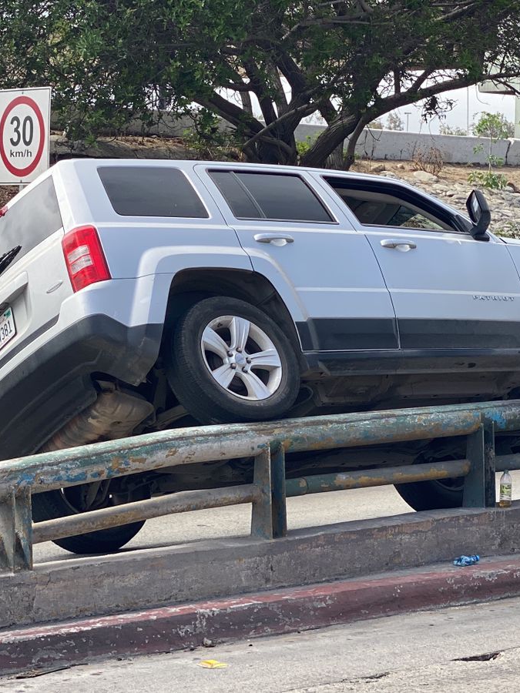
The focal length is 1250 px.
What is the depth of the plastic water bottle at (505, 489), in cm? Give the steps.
Opposite edges: (506, 470), (504, 507)
Actual span ~ 20.9 cm
Span in pixels = sqrt((506 - 504)**2 + (507 - 470)**2) = 37 px
Distance from the camera = focal length * actual span / span in pixels = 1250 * 20.9 / 37 = 706.1 cm
